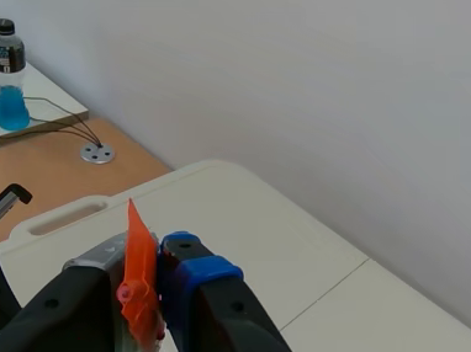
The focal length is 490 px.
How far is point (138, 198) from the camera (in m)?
0.623
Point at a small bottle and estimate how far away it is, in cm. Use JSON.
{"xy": [5, 47], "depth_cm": 91.3}
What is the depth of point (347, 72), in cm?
67.1
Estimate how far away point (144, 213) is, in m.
0.605
